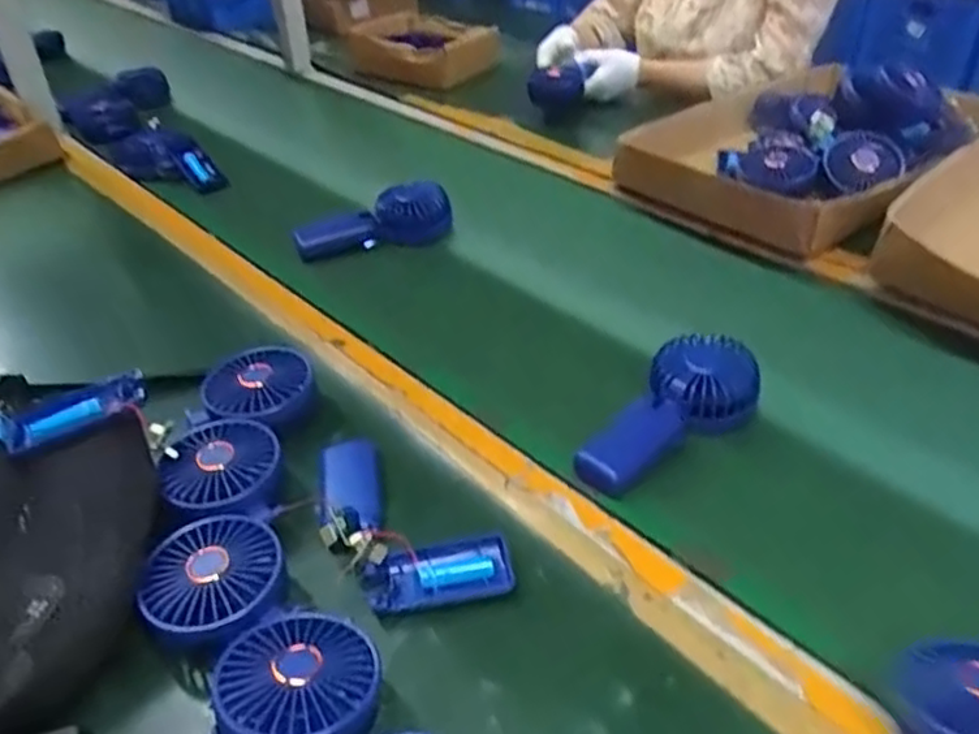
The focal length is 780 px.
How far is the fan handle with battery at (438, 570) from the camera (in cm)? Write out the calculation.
Opposite edges: (364, 589), (512, 562)
Physical size ≈ 9.8 cm
Size in the image = √((512 − 364)² + (589 − 562)²) = 150 px
Depth = focal length × physical size / size in the image = 780 × 9.8 / 150 = 51.0 cm
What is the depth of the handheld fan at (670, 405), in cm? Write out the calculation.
Opposite edges: (574, 462), (756, 359)
Physical size ≈ 16.2 cm
Size in the image = √((756 − 574)² + (462 − 359)²) = 209 px
Depth = focal length × physical size / size in the image = 780 × 16.2 / 209 = 60.5 cm
